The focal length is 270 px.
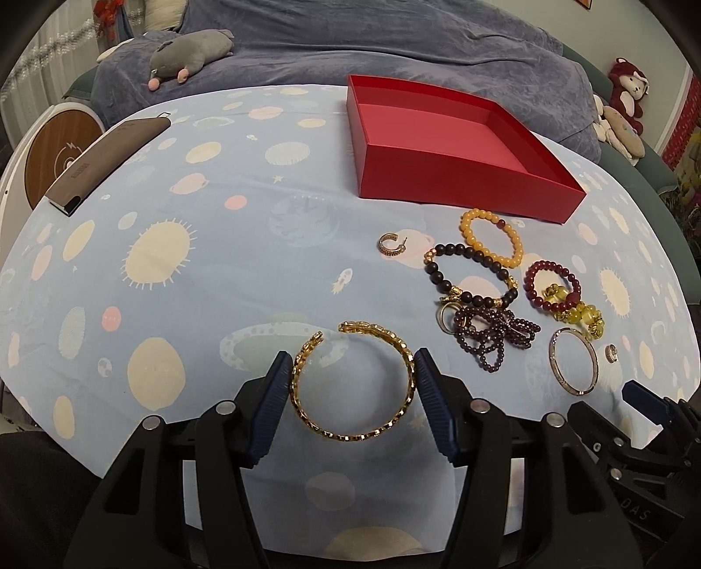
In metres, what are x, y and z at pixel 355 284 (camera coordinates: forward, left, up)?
(0.170, -0.003, 0.000)

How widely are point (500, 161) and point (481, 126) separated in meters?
0.118

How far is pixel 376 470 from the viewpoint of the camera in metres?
0.112

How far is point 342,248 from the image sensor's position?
184mm

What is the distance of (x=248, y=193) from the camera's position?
0.209 meters

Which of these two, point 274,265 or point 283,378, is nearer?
point 283,378

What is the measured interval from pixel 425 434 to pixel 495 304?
9.5cm

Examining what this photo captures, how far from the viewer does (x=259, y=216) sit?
0.195 metres

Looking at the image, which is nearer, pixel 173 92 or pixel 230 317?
pixel 230 317

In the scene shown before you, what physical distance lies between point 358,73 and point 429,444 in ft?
3.124

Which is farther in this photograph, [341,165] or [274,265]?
[341,165]

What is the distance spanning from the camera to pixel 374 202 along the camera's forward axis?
210mm

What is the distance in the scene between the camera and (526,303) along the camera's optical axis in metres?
0.174

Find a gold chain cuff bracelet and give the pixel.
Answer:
[306,420]

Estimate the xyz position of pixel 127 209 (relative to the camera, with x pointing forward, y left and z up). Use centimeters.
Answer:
(19.3, 22.4, 7.5)

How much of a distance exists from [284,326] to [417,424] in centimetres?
9.3

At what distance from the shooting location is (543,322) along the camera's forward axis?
166 mm

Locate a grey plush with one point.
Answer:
(189, 47)

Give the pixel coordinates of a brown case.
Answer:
[101, 153]

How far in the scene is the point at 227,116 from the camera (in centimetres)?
30.2
